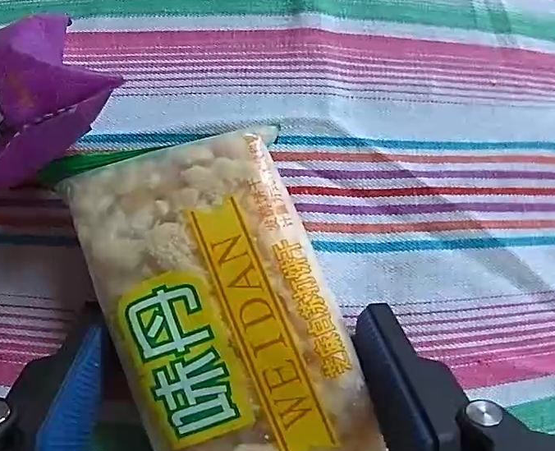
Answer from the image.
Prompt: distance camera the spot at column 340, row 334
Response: 4 inches

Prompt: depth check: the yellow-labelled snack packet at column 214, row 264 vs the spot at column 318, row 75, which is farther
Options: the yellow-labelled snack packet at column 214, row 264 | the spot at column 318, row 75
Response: the spot at column 318, row 75

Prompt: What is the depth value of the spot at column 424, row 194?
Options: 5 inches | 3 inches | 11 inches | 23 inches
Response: 5 inches

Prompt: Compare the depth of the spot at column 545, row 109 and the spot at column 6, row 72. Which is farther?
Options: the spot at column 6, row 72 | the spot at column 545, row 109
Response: the spot at column 545, row 109

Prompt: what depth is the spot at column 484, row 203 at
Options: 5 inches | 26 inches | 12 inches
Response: 5 inches

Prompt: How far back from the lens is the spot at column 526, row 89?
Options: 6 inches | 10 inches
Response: 6 inches

